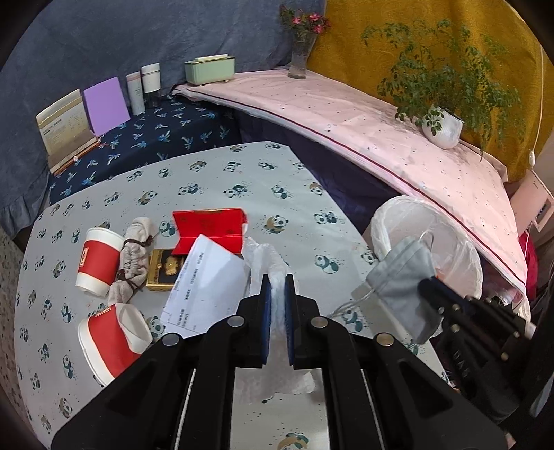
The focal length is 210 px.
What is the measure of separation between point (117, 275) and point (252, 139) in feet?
2.338

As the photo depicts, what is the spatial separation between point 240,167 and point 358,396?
15.56 inches

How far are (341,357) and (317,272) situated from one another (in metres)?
0.206

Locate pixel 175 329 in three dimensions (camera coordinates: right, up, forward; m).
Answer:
(-0.091, -0.093, 0.157)

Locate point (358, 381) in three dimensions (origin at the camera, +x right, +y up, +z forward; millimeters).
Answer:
(23, -44, 45)

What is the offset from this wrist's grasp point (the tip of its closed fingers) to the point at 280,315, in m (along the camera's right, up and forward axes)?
(0.002, -0.017, -0.017)

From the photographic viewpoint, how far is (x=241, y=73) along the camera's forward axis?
83.7 centimetres

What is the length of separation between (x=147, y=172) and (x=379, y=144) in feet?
1.706

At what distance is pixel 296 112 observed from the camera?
0.492 meters

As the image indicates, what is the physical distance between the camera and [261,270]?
0.130 m

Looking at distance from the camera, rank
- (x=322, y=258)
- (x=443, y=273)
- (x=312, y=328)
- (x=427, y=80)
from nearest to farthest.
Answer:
(x=312, y=328), (x=322, y=258), (x=443, y=273), (x=427, y=80)

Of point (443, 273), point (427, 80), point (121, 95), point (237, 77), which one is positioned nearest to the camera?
point (443, 273)

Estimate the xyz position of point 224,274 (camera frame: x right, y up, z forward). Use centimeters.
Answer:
(-5.5, -5.1, 21.1)

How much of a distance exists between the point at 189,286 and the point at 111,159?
525 millimetres

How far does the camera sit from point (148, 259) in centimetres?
23.5

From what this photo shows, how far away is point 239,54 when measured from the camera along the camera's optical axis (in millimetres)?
812

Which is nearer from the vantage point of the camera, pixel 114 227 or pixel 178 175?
pixel 114 227

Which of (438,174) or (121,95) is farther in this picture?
(121,95)

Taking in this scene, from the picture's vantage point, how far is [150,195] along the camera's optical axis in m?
0.325

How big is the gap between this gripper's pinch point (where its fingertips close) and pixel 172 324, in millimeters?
110

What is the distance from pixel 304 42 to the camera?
0.762 meters

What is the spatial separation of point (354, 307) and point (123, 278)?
0.280m

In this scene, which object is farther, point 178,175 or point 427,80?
point 427,80

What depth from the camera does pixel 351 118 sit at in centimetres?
55.4

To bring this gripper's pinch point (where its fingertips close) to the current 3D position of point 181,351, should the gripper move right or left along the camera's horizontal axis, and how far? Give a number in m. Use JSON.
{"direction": "left", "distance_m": 0.032}

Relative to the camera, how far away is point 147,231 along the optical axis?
24.5 cm

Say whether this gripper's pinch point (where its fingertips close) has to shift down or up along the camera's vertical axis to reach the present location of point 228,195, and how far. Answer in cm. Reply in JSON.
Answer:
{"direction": "up", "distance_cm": 8.3}
